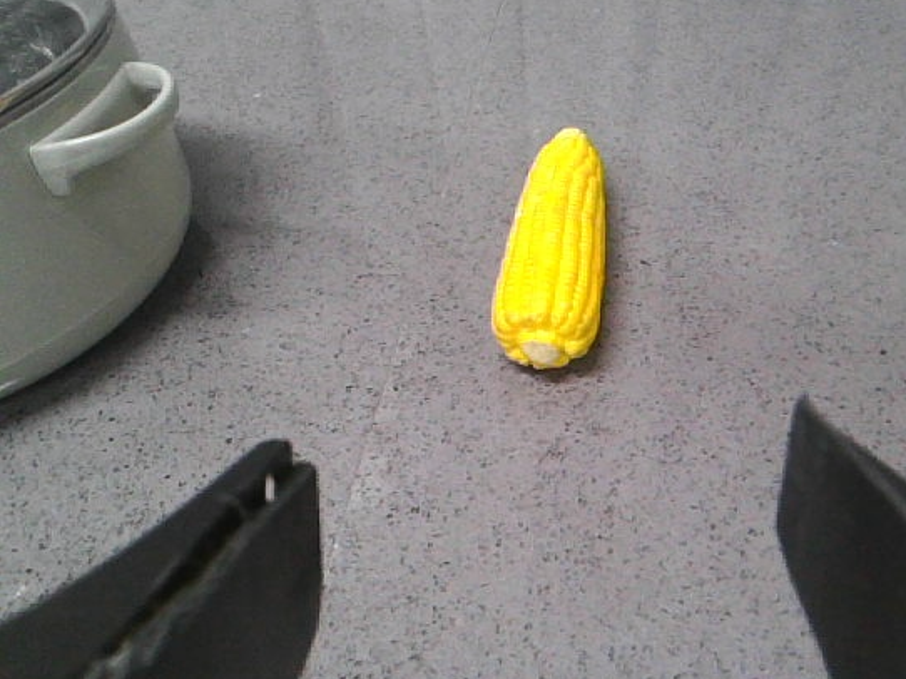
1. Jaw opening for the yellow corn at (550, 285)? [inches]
Around 1.9 inches across.
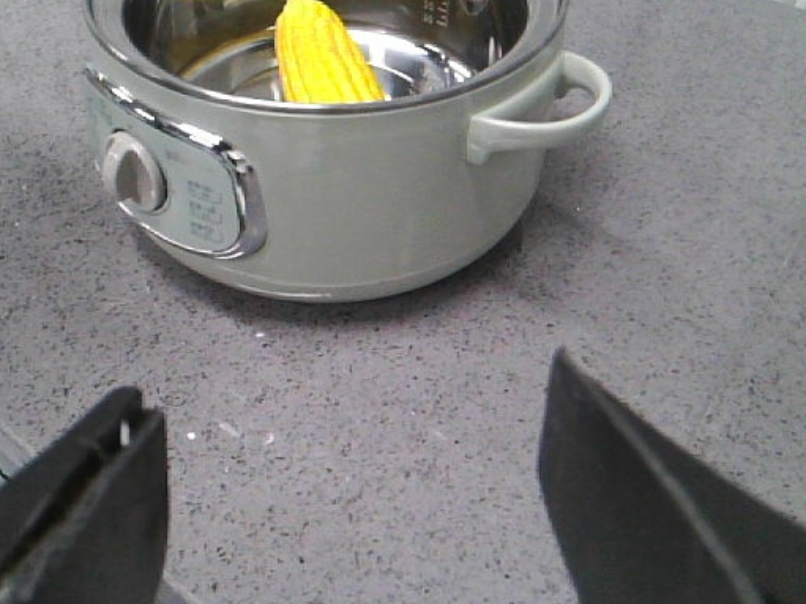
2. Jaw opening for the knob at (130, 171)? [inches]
Around 1.4 inches across.
